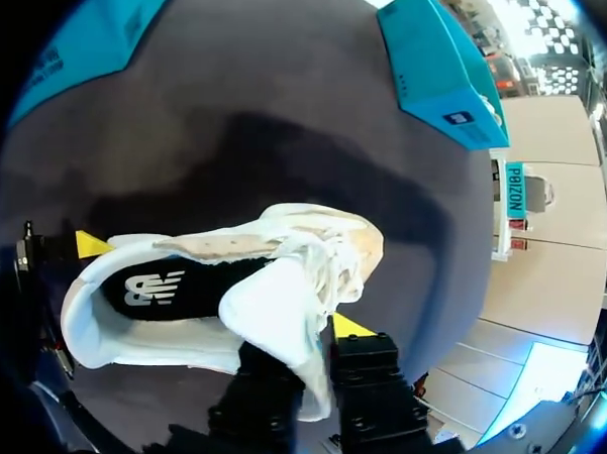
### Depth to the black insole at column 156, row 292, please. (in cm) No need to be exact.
13 centimeters

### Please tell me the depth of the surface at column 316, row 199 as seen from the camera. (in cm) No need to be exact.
24 centimeters

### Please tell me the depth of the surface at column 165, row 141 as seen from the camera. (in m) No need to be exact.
0.16 meters

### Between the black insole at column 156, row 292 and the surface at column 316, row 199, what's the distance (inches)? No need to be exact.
7 inches

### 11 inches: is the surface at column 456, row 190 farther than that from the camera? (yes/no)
Yes

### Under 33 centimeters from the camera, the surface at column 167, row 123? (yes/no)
Yes

